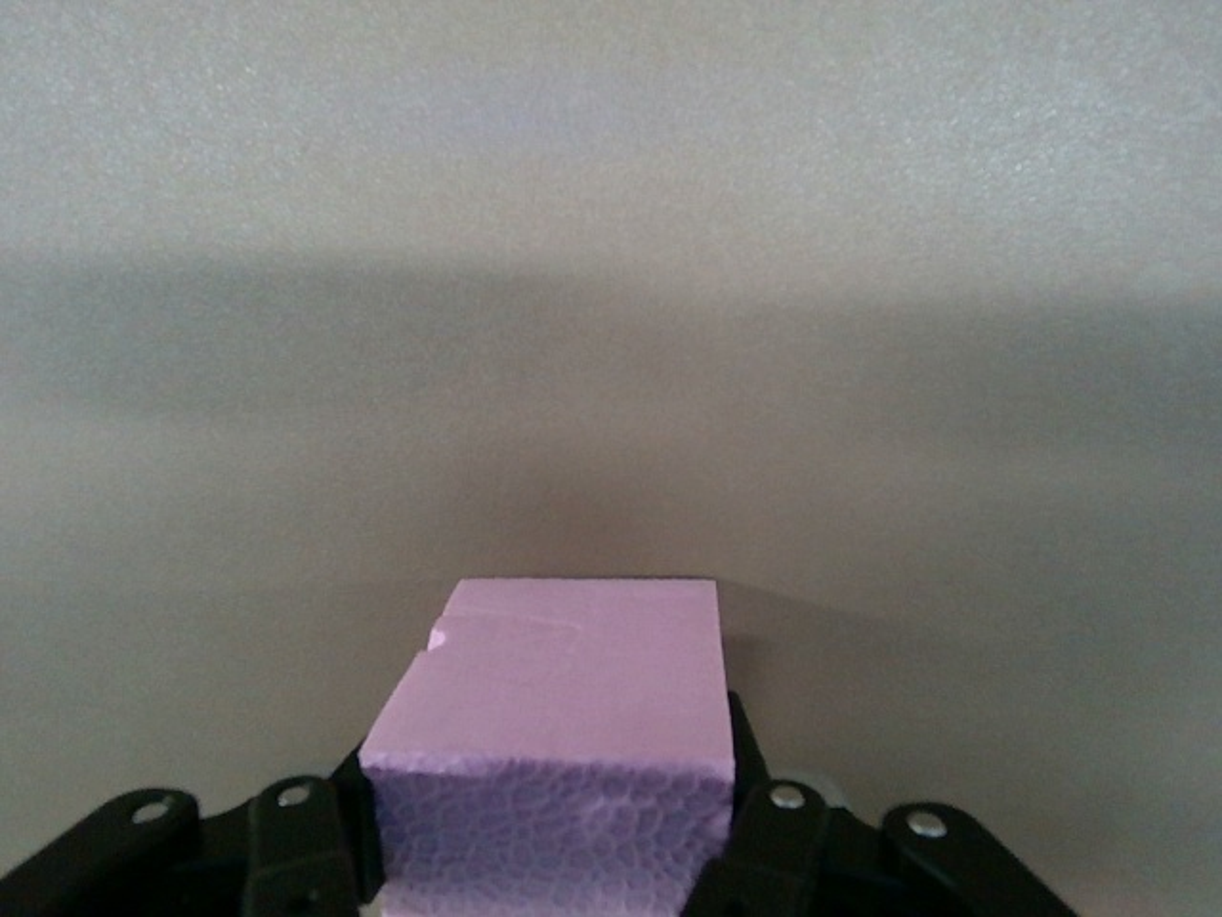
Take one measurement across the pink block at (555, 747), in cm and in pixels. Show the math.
Real size ≈ 5.7 cm
Endpoints: (363, 747), (732, 747)
Size in pixels = 732 - 363 = 369 px
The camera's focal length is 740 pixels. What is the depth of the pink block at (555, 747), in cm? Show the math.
Distance = focal length * real size / size in pixels = 740 * 5.7 / 369 = 11.4 cm
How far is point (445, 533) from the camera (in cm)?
16.5
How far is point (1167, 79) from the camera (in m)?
0.132
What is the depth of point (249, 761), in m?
0.187
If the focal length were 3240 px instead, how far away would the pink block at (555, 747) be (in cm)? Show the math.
Distance = focal length * real size / size in pixels = 3240 * 5.7 / 369 = 50.0 cm
